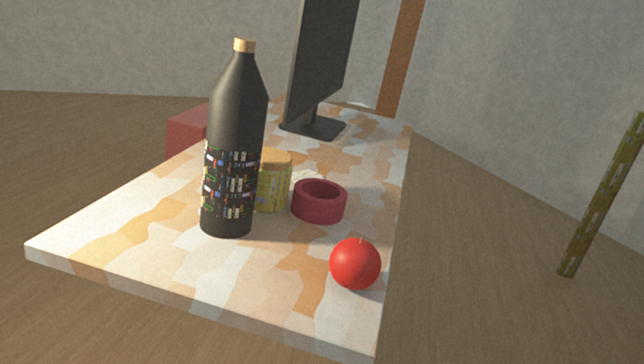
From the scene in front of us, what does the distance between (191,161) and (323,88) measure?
521 millimetres

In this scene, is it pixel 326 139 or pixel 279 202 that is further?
pixel 326 139

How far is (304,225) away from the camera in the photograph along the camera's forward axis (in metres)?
0.787

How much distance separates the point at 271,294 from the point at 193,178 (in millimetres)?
372

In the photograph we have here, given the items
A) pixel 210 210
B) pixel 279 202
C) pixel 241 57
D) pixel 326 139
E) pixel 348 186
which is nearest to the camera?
pixel 241 57

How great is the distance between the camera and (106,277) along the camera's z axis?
591 mm

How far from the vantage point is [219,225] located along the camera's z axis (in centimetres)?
69.0

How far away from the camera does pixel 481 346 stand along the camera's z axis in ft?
5.909

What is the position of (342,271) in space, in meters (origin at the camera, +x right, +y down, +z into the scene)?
(0.030, 0.127, 0.609)

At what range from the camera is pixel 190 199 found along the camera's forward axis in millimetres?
798

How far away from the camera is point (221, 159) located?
2.111 ft

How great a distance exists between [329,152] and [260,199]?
16.21 inches

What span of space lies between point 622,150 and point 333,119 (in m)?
1.613

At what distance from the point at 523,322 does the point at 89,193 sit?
7.491ft

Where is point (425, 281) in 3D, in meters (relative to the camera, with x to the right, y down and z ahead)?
(0.518, 0.499, 2.148)

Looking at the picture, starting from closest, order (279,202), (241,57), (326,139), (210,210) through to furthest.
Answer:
(241,57) < (210,210) < (279,202) < (326,139)

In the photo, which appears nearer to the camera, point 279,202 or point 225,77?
point 225,77

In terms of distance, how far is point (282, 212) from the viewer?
81.5 cm

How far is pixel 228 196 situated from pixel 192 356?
1051mm

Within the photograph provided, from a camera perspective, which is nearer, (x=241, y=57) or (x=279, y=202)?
(x=241, y=57)

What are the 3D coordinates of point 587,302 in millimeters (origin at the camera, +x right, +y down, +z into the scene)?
(1384, 632, 2244)

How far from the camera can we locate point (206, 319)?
1.653 metres

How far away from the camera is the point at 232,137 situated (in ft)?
2.060
